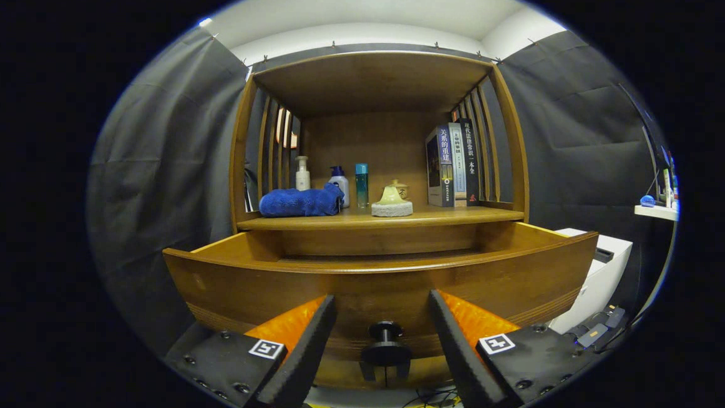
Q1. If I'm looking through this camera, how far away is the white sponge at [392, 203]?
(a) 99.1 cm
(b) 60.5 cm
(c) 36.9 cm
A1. c

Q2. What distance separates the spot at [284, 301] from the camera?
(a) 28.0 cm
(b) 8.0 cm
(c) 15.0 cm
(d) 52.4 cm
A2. c

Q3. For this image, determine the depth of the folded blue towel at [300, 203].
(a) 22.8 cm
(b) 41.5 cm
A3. b

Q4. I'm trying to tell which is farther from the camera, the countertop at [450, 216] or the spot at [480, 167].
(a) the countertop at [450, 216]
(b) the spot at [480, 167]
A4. b

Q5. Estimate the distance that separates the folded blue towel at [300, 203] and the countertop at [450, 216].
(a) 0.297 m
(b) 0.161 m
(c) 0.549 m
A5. a

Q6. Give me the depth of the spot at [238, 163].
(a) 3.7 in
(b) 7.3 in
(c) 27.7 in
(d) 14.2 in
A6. d

